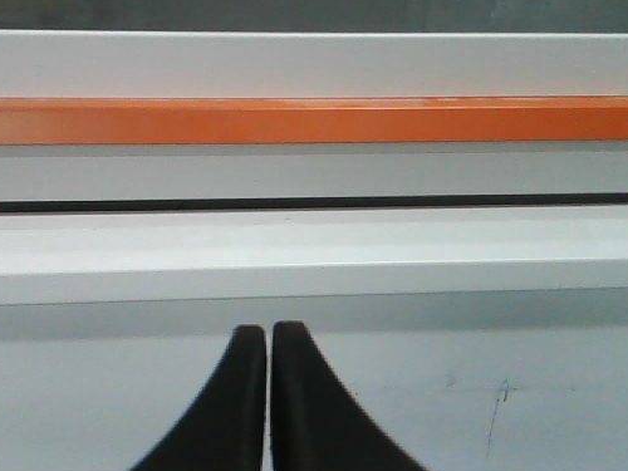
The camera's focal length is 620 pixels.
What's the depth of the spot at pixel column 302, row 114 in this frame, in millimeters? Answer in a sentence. The camera is separated from the spot at pixel column 302, row 114 by 339 mm.
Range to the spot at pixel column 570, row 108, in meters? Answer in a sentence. The z-distance from the camera to the spot at pixel column 570, row 108 is 0.36 m.
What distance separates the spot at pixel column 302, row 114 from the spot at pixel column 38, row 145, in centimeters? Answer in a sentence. As the crow flies, the spot at pixel column 302, row 114 to the spot at pixel column 38, row 145 is 15 cm.
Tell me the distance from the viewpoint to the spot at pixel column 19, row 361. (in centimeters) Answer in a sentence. From the lens, the spot at pixel column 19, row 361 is about 34 cm away.
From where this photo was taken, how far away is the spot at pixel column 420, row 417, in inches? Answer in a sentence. The depth of the spot at pixel column 420, row 417 is 15 in.
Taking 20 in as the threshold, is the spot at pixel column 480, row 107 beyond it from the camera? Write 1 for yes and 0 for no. 0
